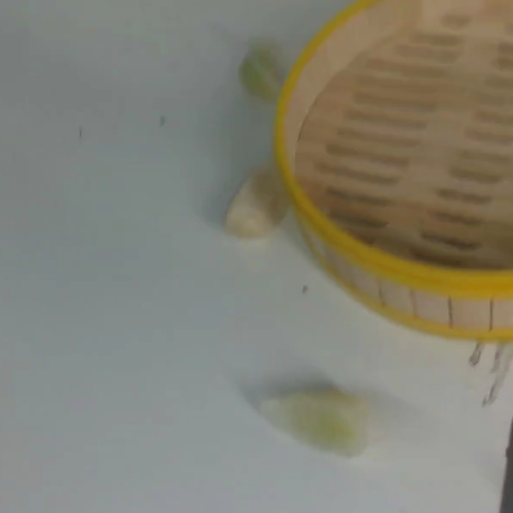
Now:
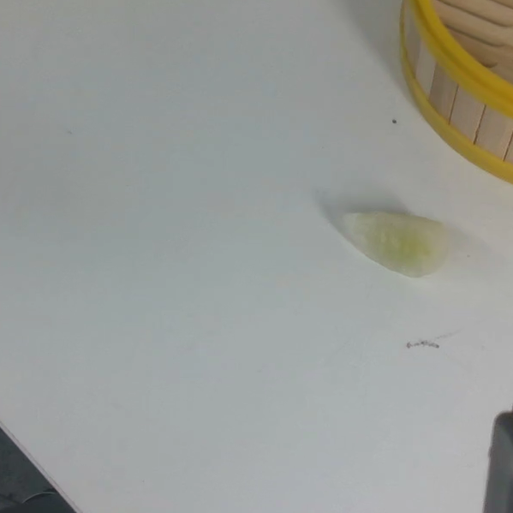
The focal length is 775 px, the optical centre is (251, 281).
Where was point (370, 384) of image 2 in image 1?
out of view
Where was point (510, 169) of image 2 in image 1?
[425, 324]
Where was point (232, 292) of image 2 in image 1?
[166, 506]
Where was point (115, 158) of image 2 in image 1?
[39, 377]
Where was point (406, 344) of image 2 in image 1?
out of view
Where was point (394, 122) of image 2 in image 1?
[306, 291]
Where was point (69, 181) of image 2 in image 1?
out of view
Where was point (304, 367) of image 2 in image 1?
out of view
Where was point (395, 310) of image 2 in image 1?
[333, 499]
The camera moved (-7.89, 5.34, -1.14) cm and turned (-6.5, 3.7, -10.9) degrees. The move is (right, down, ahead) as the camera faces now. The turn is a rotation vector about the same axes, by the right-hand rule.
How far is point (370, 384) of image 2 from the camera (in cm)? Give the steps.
In image 1: out of view, so can't triangulate
Depth by eye: about 40.1 cm
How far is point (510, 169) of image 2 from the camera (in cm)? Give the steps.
In image 1: (425, 324)
Lens distortion: small
Corrected for the turn = (425, 324) rotated by (6.5, -3.7, 10.9) degrees = (370, 263)
Parallax in x = 370 - 510 = -140 px
Pixels from centre = 370 - 251 = 119 px
Depth = (focal length * move right - pixels from centre * move ahead) / parallax = (775 * (-7.89) - 119 * (-1.14)) / (-140) = (-6114.75 - (-135.66)) / (-140) = -5979.09 / (-140) = 42.7 cm
